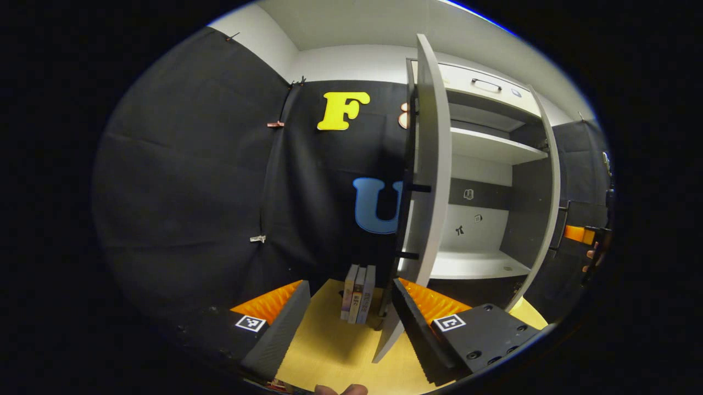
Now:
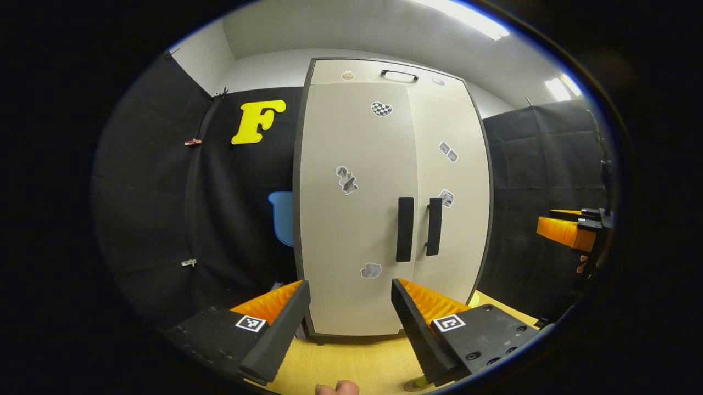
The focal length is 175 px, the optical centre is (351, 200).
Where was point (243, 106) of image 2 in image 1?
[326, 95]
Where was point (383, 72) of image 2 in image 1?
[473, 81]
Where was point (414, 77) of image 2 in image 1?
[498, 87]
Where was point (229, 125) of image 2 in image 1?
[313, 111]
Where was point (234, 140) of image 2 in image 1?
[320, 126]
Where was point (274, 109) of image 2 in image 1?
[358, 101]
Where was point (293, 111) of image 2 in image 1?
[377, 104]
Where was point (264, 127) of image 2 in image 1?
[351, 116]
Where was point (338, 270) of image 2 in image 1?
hidden
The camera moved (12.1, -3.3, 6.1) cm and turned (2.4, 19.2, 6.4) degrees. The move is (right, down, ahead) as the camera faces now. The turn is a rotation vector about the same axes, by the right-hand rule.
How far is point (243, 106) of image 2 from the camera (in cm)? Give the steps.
Same point in image 1: (326, 95)
Lens distortion: too large to triangulate
Depth ≈ 79.1 cm
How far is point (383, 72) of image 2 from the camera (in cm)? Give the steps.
Same point in image 1: (473, 81)
Lens distortion: too large to triangulate
Depth ≈ 40.8 cm
